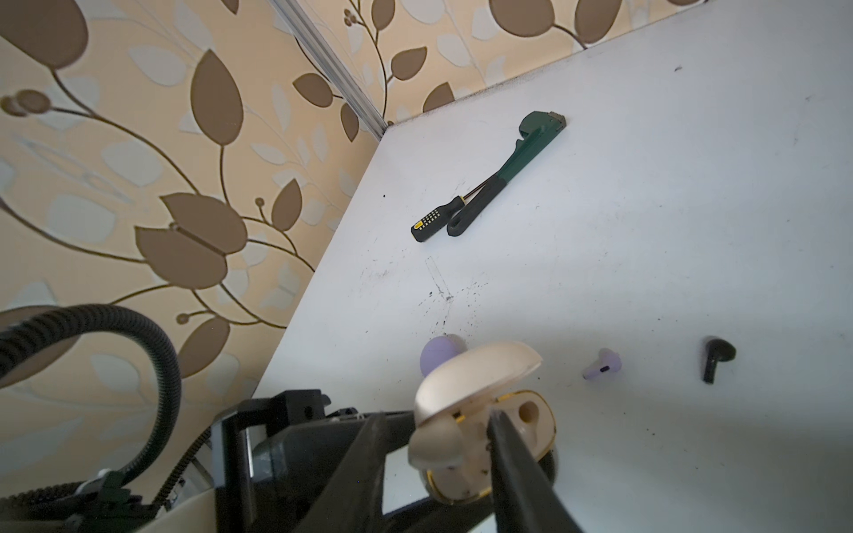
In the camera view, is neither 'the gripper is left of the lavender earbud near x=602, y=364' nor 'the lavender earbud near x=602, y=364 is right of the gripper' false? -> yes
Is the lavender earbud near x=602, y=364's pixel x-coordinate less than half the image width? -> no
If something struck the black earbud near x=718, y=355 on its left as seen in the photo, would the black earbud near x=718, y=355 move toward the edge or the middle of the frame? -> the edge
